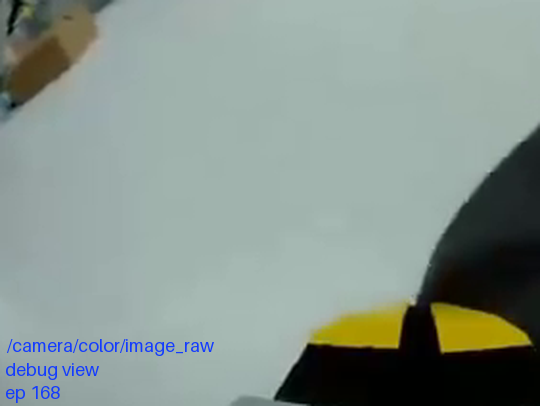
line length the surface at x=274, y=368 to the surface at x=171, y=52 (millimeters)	454
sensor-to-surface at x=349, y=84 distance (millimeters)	285
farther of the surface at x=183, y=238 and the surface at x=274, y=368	surface at x=183, y=238
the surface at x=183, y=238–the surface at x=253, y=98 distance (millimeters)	133
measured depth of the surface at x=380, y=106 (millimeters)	255
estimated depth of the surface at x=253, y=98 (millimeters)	346
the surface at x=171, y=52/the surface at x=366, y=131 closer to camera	surface at x=366, y=131
